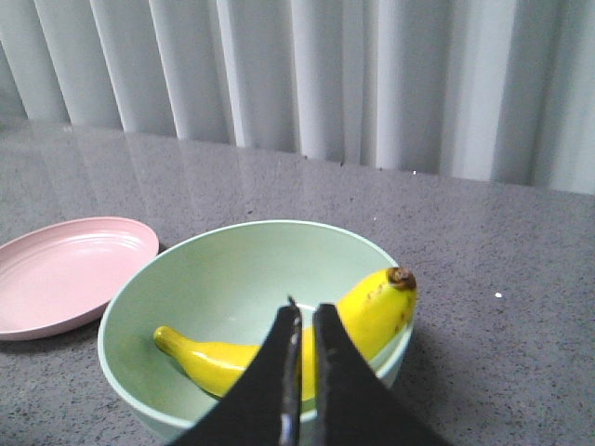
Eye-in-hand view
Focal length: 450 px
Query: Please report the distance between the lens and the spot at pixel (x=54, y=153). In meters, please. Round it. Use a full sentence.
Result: Measured from the camera, the spot at pixel (x=54, y=153) is 0.86 meters away.
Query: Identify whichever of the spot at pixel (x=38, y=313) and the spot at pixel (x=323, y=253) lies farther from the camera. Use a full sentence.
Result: Of the pair the spot at pixel (x=38, y=313) and the spot at pixel (x=323, y=253), the one farther out is the spot at pixel (x=38, y=313).
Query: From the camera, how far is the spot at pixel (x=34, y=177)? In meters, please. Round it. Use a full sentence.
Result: The spot at pixel (x=34, y=177) has a depth from the camera of 0.75 meters.
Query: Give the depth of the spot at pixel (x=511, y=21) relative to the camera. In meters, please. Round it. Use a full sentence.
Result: The distance between the lens and the spot at pixel (x=511, y=21) is 0.54 meters.
